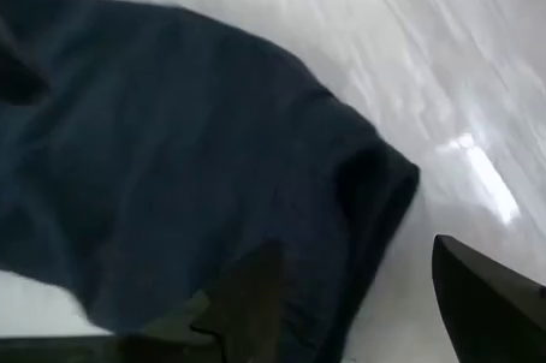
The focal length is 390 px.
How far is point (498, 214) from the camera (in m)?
0.16
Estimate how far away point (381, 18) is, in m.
0.19
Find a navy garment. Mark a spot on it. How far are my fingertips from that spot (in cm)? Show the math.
Where the fingertips would meet: pixel (356, 255), depth ≈ 10.9 cm
Navy garment: pixel (185, 155), depth ≈ 18.9 cm
Forward = object depth − fingertip depth = 18.9 − 10.9 = 8.0 cm
Right of the fingertips ≈ -7.5 cm
Down from the fingertips ≈ -3.5 cm
Straight-line distance = √(forward² + right² + down²) = √(8.0² + (-7.5)² + (-3.5)²) = 11.5 cm
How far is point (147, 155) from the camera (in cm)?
19.6
